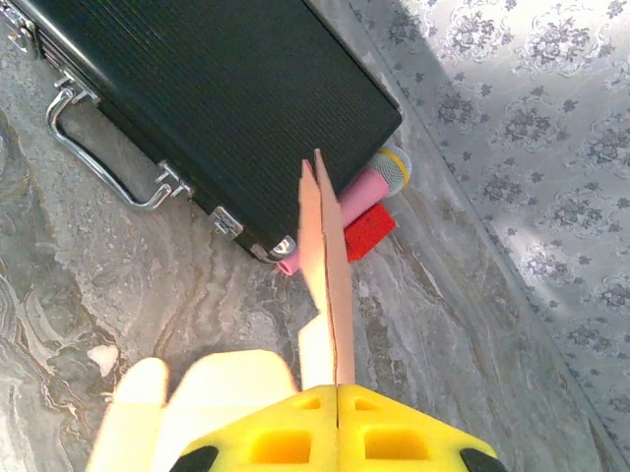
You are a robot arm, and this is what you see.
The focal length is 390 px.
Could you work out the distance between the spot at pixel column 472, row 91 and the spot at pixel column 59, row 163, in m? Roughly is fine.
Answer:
0.42
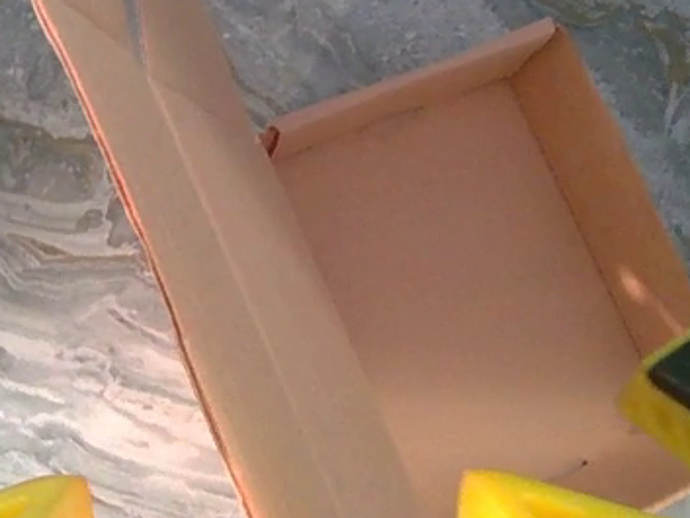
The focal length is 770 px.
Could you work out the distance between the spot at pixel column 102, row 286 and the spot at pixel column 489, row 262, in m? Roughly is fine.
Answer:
0.14
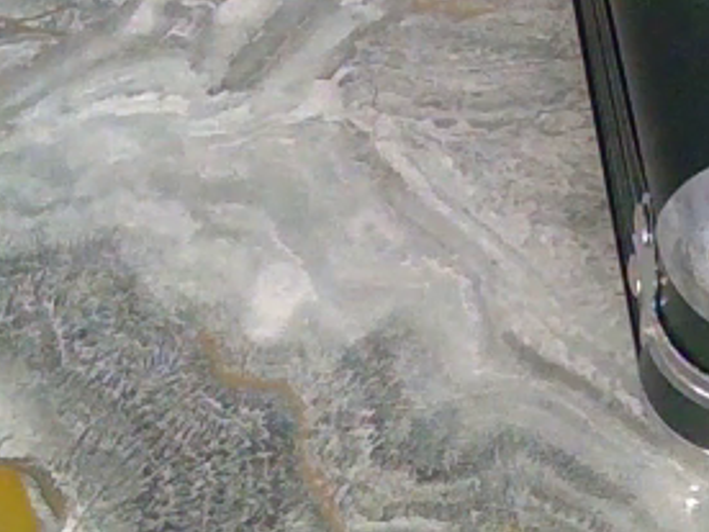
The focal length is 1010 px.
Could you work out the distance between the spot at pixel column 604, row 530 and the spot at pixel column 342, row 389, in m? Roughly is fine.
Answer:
0.05
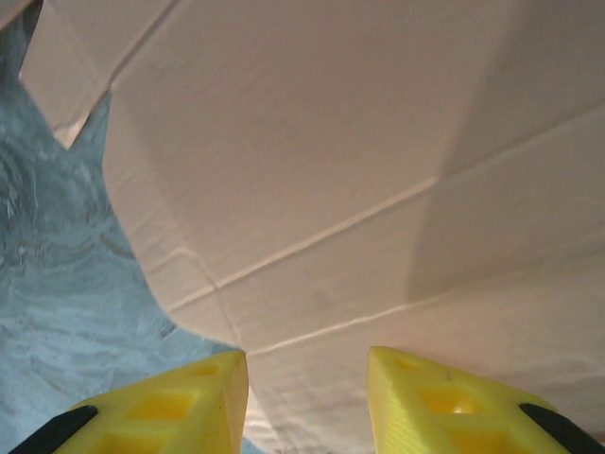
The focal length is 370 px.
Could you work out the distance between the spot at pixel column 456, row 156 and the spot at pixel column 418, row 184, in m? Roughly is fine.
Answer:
0.01
